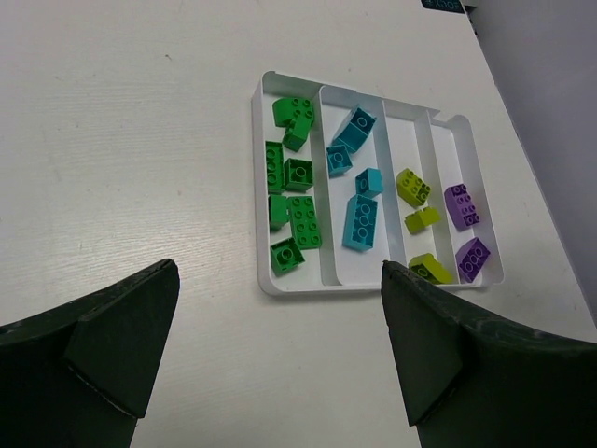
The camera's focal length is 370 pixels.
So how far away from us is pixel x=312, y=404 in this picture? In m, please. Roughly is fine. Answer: 0.39
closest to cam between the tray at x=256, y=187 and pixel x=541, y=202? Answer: tray at x=256, y=187
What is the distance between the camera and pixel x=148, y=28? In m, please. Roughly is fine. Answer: 0.45
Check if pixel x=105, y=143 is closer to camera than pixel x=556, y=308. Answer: Yes
